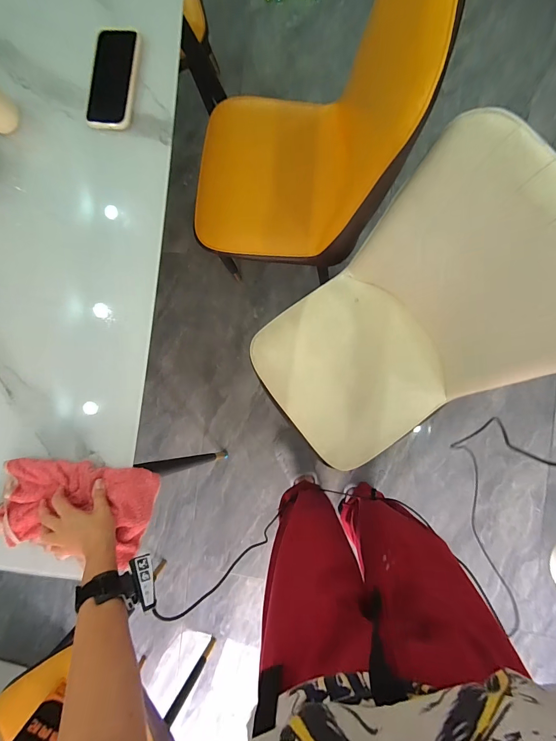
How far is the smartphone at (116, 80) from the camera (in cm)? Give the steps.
Edge pixels: (120, 29), (106, 129)
Physical size parallel to the image plane: about 16.6 cm
Size in the image = sqrt((120 - 106)^2 + (129 - 29)^2) = 101 px
Focal length: about 340 px
Distance from the camera = focal length * physical size / size in the image = 340 * 16.6 / 101 = 55.9 cm
